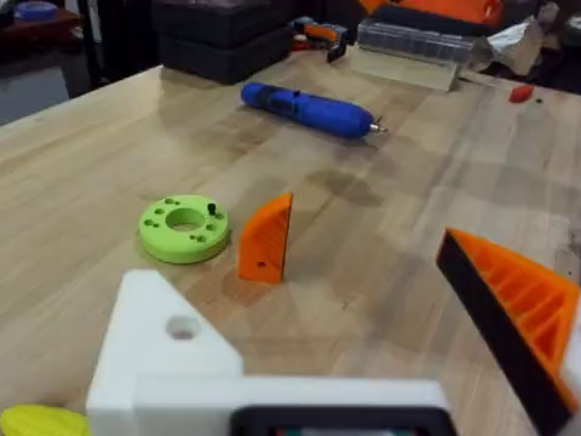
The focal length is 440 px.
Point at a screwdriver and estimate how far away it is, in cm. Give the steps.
Pixel: (310, 109)
Edges: (240, 95), (380, 128)
Apparent size = sqrt((380 - 240)**2 + (128 - 95)**2) = 144 px
Real size ~ 21.6 cm
Distance = focal length * real size / apparent size = 440 * 21.6 / 144 = 66.0 cm
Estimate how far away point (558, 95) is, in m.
0.792
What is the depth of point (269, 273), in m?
0.391
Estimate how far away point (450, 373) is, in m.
0.334
